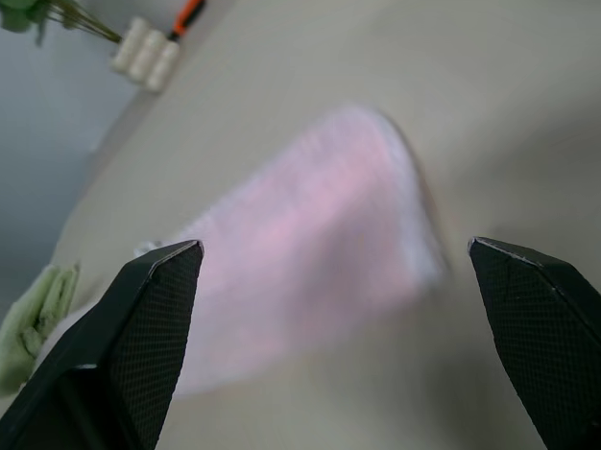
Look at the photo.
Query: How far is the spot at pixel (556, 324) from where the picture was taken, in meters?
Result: approximately 0.066 meters
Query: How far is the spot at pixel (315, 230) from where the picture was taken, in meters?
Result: approximately 0.185 meters
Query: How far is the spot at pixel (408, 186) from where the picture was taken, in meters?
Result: approximately 0.151 meters
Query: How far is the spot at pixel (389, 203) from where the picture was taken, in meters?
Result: approximately 0.155 meters
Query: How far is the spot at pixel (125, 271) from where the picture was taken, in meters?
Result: approximately 0.072 meters
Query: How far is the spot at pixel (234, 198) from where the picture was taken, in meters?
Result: approximately 0.258 meters
